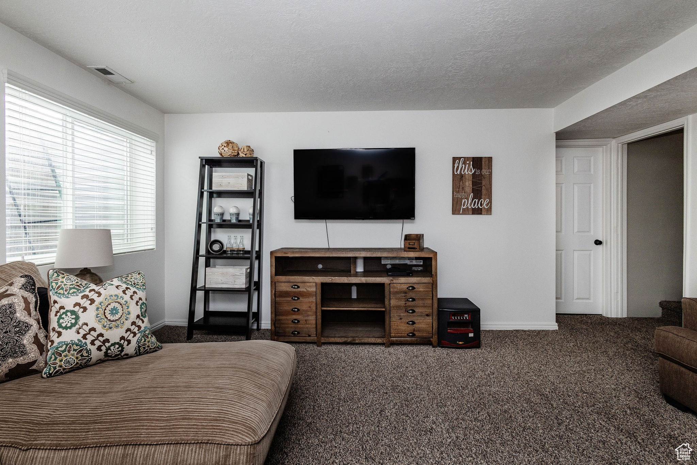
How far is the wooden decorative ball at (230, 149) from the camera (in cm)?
323.2
